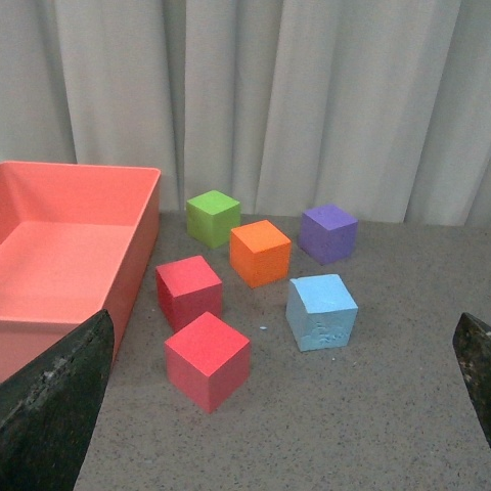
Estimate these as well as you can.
left or right of the jaws: the red cube at (189,288) -> Left, that's it.
Relative to where the hand is now, is the smooth block at (208,355) left or right? -> left
What is the remaining forward travel for the fingers to reach the smooth block at (208,355) in centimeters? -> About 19.9 centimetres along the axis.
Estimate depth: the red cube at (189,288). (in centimeters) -> Maybe 45.2 centimetres.
